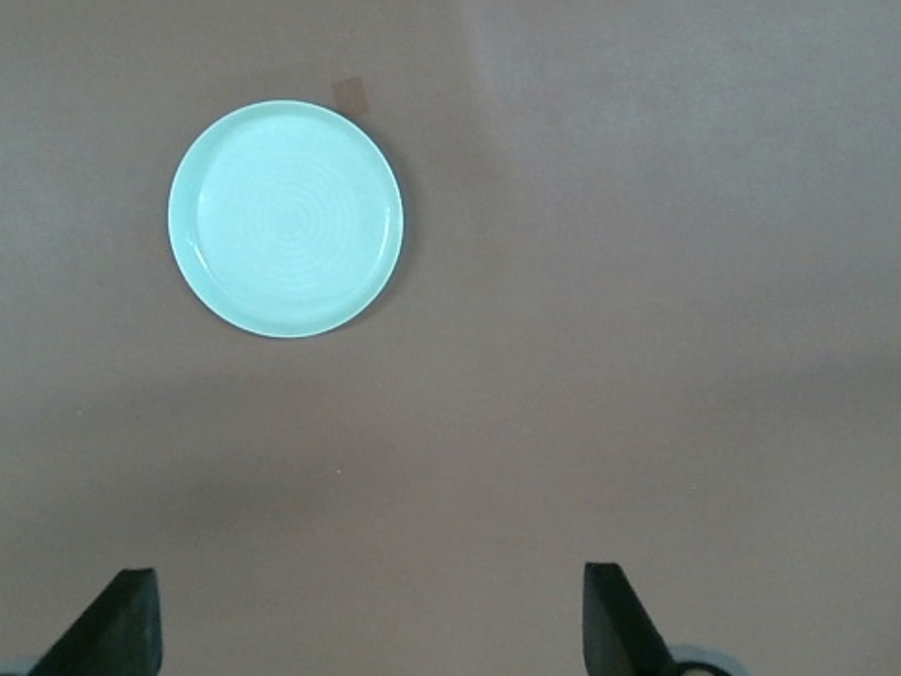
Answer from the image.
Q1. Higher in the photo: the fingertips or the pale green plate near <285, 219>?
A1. In the photo, the pale green plate near <285, 219> appears higher than the fingertips.

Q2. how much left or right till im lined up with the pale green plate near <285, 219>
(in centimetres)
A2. Something like 9.8 cm to the left.

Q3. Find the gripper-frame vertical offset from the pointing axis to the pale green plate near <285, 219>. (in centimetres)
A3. Shift 9.7 cm up.

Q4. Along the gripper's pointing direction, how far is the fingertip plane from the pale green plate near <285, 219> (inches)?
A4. Estimated 16.6 in.

